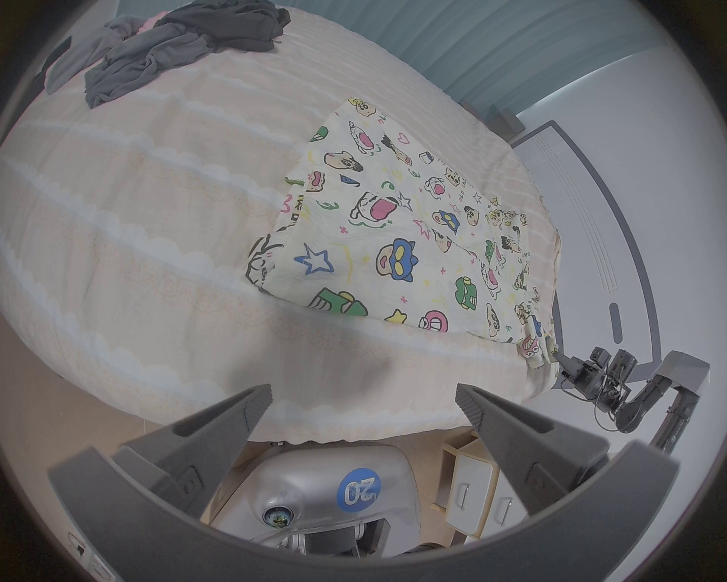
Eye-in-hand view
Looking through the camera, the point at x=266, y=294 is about 0.126 meters away.
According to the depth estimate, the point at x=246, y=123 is 0.145 meters from the camera.
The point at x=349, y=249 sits 0.142 meters from the camera.
